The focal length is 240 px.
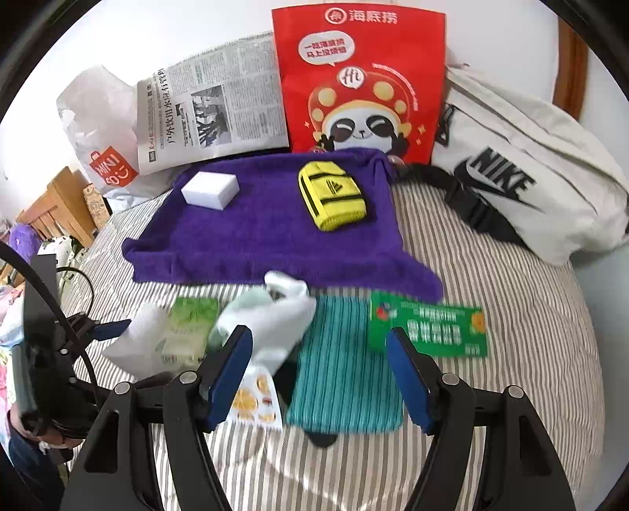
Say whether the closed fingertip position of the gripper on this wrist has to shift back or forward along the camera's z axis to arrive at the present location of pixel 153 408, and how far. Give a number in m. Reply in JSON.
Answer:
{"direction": "back", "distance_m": 0.071}

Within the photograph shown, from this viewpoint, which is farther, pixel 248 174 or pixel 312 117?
pixel 248 174

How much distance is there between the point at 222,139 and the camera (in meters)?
0.343

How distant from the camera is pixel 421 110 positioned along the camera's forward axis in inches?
10.66

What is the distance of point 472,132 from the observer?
0.247 meters

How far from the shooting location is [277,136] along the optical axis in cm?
34.3

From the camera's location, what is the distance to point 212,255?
0.237m

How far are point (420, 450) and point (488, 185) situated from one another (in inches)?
12.65

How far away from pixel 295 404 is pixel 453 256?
0.234 meters

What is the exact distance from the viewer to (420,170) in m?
0.337

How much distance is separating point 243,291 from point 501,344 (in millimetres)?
282

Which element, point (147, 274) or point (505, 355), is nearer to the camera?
point (505, 355)

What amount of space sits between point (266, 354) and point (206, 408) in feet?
0.398

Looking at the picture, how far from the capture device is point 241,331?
10.2 centimetres

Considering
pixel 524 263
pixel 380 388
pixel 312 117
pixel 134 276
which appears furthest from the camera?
pixel 312 117

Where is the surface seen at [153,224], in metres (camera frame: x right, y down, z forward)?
(-0.248, -0.064, 0.294)

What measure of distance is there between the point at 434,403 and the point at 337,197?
25.4cm

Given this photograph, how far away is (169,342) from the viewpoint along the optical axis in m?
0.190

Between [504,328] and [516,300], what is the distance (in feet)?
0.148

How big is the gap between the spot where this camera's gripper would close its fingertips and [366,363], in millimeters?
73

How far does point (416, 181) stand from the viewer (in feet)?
1.140

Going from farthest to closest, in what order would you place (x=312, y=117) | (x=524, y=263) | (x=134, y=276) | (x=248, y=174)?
(x=248, y=174), (x=312, y=117), (x=134, y=276), (x=524, y=263)

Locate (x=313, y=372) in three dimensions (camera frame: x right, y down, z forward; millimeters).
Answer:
(-5, 82, 176)

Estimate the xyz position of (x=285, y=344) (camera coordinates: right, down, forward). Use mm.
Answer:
(-27, 61, 183)

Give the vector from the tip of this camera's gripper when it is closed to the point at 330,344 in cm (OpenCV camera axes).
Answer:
(0.8, 2.6, 5.8)

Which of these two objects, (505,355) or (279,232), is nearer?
(505,355)

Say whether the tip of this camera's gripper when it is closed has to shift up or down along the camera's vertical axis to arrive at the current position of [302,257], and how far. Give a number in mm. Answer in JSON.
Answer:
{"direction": "up", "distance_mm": 46}
